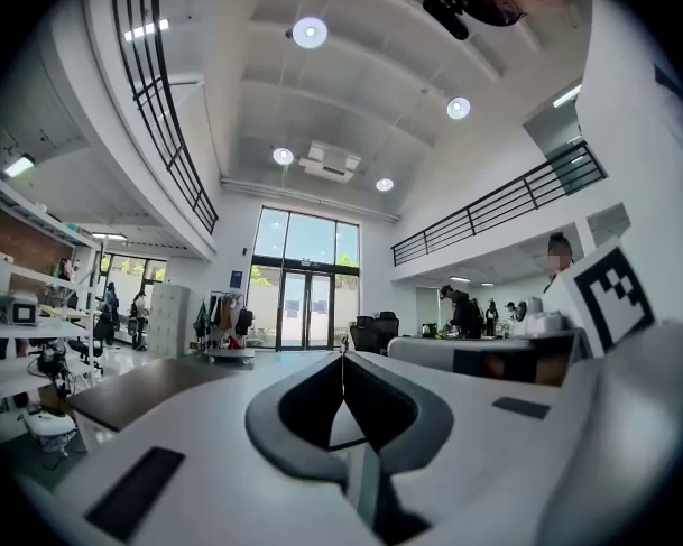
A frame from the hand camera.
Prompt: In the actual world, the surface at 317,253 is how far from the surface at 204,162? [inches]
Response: About 163.9in.

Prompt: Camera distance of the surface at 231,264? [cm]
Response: About 421.0cm.

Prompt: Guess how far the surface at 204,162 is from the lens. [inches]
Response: About 116.4in.

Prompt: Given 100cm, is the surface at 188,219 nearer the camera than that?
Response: No.

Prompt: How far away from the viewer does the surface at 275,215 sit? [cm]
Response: About 528.6cm.

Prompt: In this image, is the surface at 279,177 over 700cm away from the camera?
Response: No.

